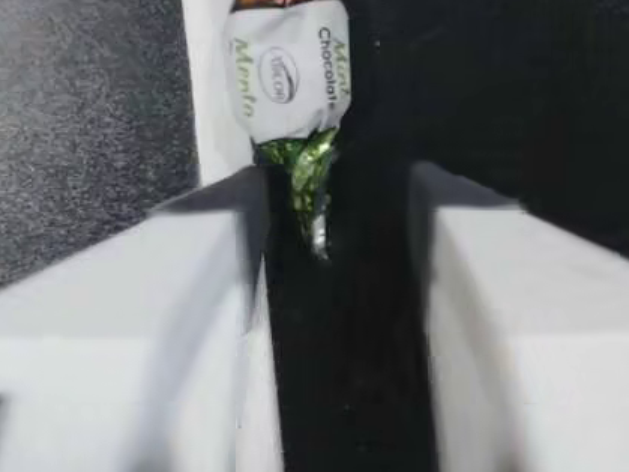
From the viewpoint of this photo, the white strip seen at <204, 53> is 155 mm away.
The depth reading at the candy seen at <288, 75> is 144 mm.
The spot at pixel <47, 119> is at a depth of 157 mm.
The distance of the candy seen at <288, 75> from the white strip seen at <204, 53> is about 18 mm.
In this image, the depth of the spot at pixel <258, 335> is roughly 161 mm.
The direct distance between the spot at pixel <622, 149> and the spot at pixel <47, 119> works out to 94 mm.
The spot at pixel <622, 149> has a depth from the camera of 155 mm.
